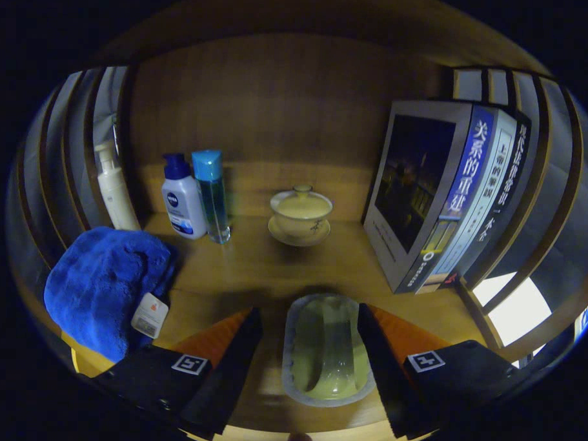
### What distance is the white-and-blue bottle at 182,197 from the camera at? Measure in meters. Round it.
The white-and-blue bottle at 182,197 sits about 0.26m away.

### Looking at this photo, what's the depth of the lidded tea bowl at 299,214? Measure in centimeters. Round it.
About 26cm from the camera.

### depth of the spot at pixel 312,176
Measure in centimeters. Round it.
Roughly 33cm.

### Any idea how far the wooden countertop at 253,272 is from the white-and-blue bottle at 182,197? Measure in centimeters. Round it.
Just about 15cm.

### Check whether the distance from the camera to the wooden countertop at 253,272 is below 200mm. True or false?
false

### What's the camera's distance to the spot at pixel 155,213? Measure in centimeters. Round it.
37cm from the camera.

